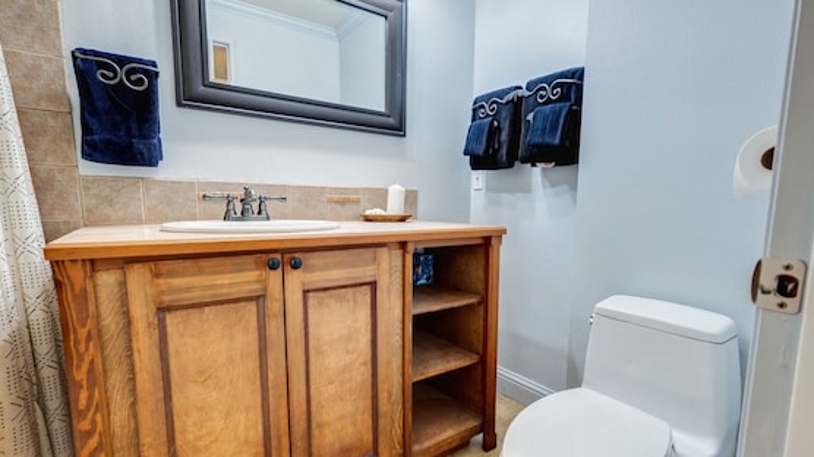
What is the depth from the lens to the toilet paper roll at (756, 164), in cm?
78.3
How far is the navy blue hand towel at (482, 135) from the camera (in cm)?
189.2
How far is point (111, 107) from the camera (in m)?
1.23
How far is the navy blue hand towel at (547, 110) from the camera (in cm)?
159.5
